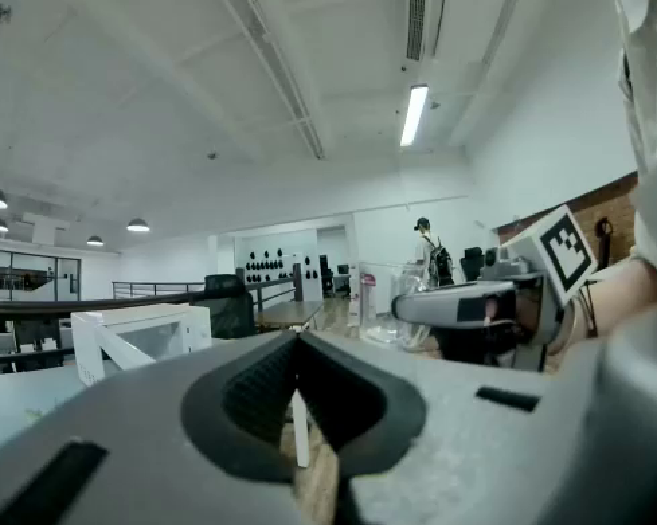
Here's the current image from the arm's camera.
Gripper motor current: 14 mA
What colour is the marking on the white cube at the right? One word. Black
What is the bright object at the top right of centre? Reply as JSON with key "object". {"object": "ceiling light"}
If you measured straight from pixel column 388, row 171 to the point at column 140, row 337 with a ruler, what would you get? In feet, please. 13.6 ft
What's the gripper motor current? 14 mA
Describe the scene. A wide-angle view from a gripper shows a large indoor space with white walls and a high white ceiling. The gripper's dark jaws are in the foreground, with a white open-sided object to the left and a person's arm beside a device with a marker cube to the right. Chairs, railings and a mannequin-like figure are in the background.
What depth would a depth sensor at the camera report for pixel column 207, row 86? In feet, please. 5.6 ft
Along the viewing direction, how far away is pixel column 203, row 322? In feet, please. 2.3 ft
